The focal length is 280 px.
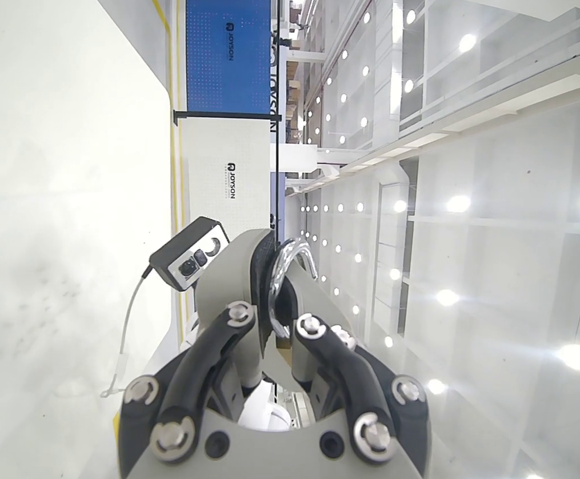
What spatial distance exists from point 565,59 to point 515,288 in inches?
165.51

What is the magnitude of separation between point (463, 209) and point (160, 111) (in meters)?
7.68

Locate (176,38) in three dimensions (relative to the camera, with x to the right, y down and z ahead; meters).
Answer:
(-1.178, -2.093, 2.829)

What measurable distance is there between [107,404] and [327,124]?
962.7cm

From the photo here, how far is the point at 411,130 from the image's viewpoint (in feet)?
23.81

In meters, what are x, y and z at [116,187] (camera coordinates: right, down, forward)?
(-0.260, -0.079, 0.400)

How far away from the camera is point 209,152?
3.06 m

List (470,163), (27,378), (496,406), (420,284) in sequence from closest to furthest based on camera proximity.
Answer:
(27,378), (496,406), (470,163), (420,284)

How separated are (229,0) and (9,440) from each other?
376.8 cm

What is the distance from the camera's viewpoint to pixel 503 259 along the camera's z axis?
19.251 ft

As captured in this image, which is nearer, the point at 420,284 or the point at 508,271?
the point at 508,271

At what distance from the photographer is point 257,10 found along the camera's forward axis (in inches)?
114.12

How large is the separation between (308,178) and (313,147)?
1.24 m

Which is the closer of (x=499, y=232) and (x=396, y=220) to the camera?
(x=499, y=232)

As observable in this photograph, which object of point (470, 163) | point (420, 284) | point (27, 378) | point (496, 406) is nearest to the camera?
point (27, 378)

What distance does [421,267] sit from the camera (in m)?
7.56

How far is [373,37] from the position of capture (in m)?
7.51

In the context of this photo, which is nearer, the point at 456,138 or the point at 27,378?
the point at 27,378

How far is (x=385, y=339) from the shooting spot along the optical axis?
8.24 m

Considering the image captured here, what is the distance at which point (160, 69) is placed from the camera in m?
2.47

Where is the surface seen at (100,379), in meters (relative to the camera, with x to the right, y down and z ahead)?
(-0.270, 0.199, 0.357)

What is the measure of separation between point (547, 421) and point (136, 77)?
7796mm

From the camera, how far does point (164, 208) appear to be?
64.8 centimetres
